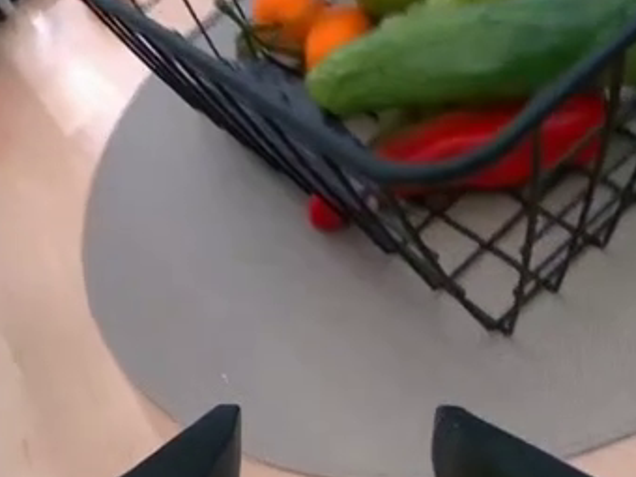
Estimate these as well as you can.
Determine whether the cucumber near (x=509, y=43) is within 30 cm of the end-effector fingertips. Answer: Yes.
